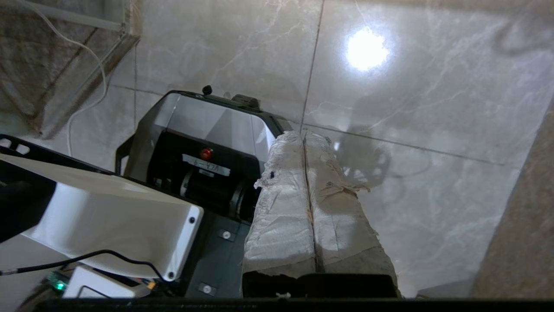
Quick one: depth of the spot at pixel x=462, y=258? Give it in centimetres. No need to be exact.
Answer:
78
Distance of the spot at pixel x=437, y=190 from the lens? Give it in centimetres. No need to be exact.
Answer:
75
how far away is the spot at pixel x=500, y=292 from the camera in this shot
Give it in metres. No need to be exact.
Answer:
0.68
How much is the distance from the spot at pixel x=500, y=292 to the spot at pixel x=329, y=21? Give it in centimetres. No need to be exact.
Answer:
81
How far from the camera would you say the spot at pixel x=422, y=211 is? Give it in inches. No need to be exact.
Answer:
31
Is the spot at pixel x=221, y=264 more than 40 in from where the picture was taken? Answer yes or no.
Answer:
No.
